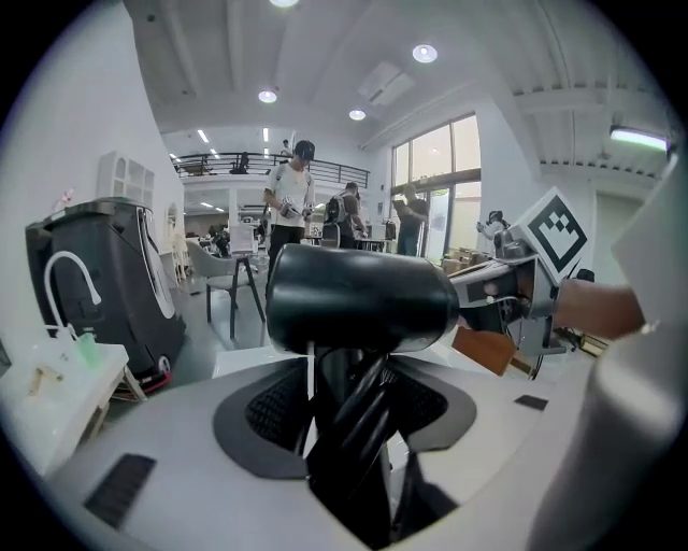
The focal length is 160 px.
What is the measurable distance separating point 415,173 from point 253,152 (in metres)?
5.207

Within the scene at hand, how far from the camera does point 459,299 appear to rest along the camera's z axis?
0.492 ft

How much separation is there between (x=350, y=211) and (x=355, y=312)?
7.736ft

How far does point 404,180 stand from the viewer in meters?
4.590

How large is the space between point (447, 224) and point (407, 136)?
317.6 centimetres

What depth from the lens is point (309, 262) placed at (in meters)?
0.096

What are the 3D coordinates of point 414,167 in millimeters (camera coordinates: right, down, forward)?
(2233, -3427, 4180)

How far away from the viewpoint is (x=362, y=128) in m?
4.522

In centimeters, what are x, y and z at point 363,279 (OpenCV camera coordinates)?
(1.3, 0.0, 9.5)

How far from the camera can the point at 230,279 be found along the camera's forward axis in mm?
1066

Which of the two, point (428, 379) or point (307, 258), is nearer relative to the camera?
point (428, 379)

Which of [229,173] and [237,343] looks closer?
[237,343]

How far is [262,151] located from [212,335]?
227.52 inches

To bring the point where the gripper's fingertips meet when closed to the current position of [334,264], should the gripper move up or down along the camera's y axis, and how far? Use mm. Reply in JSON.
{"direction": "up", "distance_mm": 62}

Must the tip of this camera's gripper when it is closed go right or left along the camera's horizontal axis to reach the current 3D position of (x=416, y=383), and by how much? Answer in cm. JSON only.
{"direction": "right", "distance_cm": 3.1}

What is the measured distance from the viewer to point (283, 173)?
1194 mm

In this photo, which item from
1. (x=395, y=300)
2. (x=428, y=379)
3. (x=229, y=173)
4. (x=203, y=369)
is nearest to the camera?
(x=428, y=379)

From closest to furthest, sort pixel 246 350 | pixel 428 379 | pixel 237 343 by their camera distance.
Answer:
1. pixel 428 379
2. pixel 246 350
3. pixel 237 343

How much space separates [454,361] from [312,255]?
539 millimetres

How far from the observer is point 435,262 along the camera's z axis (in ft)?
13.435

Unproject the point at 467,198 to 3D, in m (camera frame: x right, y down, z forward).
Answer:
(3.014, -1.929, 3.104)

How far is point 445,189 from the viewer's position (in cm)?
354.2

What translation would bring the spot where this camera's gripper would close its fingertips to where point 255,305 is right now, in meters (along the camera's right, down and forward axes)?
(-0.963, 0.240, 1.551)

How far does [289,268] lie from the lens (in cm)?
9.4

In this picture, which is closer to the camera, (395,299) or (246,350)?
(395,299)

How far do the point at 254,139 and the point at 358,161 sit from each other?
12.029ft

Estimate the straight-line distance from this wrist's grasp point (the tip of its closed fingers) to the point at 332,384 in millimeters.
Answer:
26
